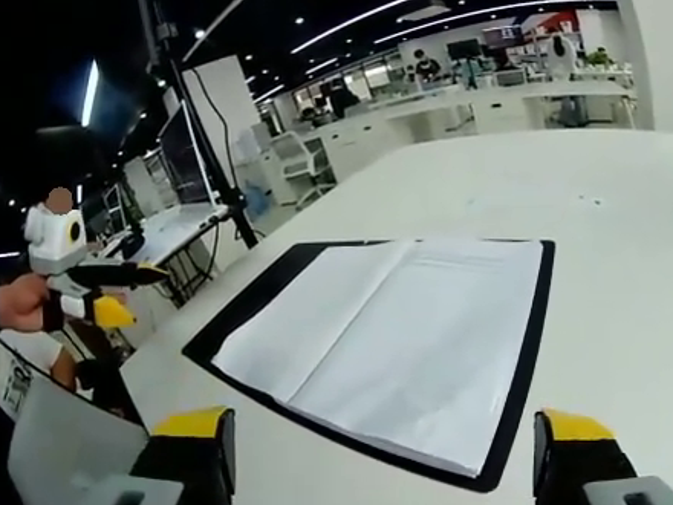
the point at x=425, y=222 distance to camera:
0.531 m
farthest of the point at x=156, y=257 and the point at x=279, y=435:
the point at x=156, y=257
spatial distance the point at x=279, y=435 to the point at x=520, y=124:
2.406 m
